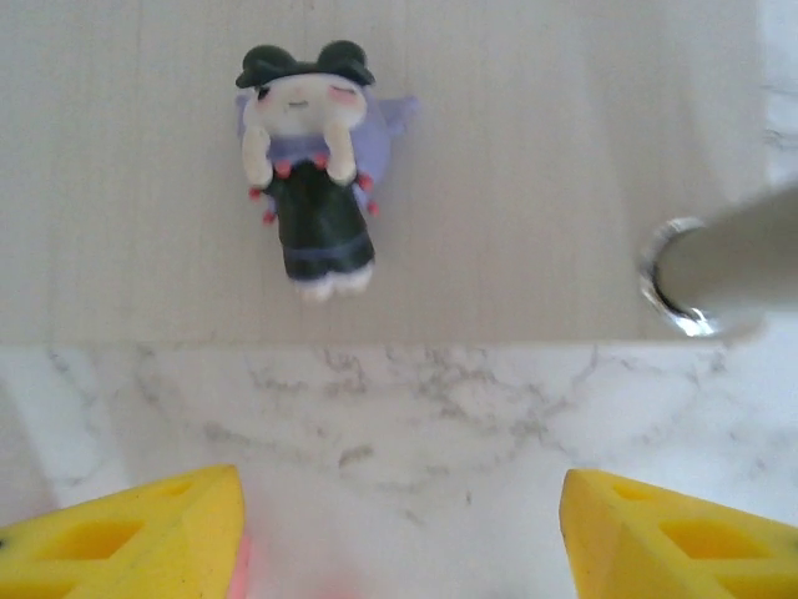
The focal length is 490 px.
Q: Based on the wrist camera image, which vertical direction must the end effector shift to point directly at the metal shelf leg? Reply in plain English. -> I'd say up.
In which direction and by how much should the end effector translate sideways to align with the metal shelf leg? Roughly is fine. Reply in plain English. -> Looks like 0.07 m to the right.
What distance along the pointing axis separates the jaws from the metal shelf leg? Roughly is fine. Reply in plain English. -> The metal shelf leg is 0.03 m ahead.
